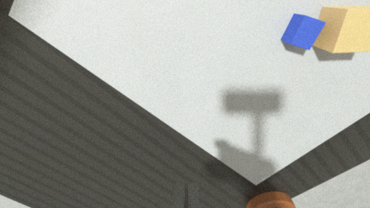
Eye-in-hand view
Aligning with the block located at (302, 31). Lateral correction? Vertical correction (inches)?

4.9 to the right, 3.0 up

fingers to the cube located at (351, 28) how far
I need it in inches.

8.3

